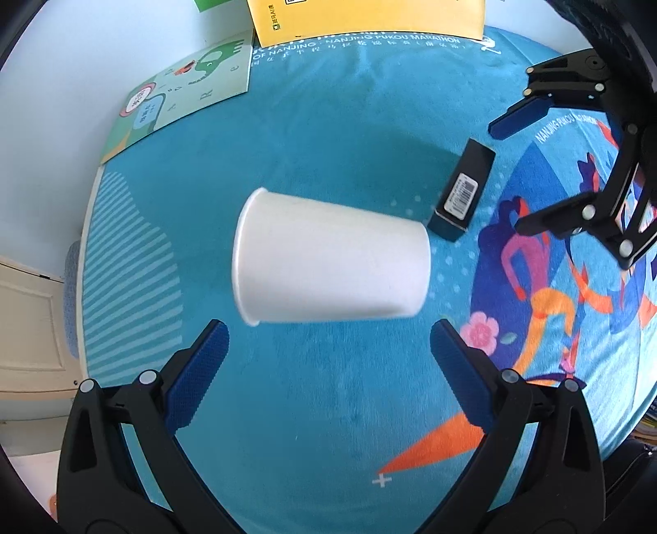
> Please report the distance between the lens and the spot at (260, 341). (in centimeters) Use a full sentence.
The estimated depth of the spot at (260, 341) from the camera is 15.7 centimeters.
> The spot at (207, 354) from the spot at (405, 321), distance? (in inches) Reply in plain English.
Straight-line distance, the spot at (207, 354) to the spot at (405, 321): 4.5 inches.
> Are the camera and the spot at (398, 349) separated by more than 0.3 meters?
no
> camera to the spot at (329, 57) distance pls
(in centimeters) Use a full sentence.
In camera coordinates, the spot at (329, 57) has a depth of 22.0 centimeters.
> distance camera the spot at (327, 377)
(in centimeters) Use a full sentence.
The estimated depth of the spot at (327, 377) from the camera is 14.7 centimeters.
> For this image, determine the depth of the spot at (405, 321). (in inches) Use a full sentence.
The spot at (405, 321) appears at a camera distance of 5.9 inches.
